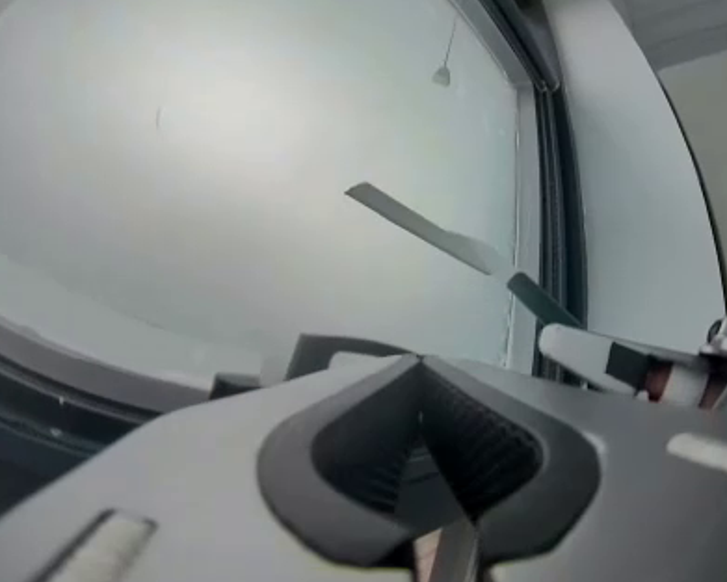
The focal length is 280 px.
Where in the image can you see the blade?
[426, 231]

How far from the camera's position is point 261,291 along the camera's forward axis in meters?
0.21

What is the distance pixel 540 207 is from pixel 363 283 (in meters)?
0.41

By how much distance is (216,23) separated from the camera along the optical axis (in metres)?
0.16

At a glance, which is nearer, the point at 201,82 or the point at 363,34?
the point at 201,82

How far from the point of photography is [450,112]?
0.36 metres

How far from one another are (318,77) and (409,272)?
0.23m

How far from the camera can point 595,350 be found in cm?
12.9

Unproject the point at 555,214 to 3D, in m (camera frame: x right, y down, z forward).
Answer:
(0.350, -0.128, 0.426)

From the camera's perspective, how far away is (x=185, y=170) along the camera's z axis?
0.572 feet

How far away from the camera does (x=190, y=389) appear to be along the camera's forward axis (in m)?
0.17

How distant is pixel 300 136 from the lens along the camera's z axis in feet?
0.73

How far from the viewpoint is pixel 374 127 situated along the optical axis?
10.74 inches

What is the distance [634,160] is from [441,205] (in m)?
0.46

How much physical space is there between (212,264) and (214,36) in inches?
7.37

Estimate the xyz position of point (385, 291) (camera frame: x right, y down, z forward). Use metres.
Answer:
(0.022, 0.000, 0.287)

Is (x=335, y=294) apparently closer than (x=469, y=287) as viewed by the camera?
Yes

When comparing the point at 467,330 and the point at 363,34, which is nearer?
the point at 363,34
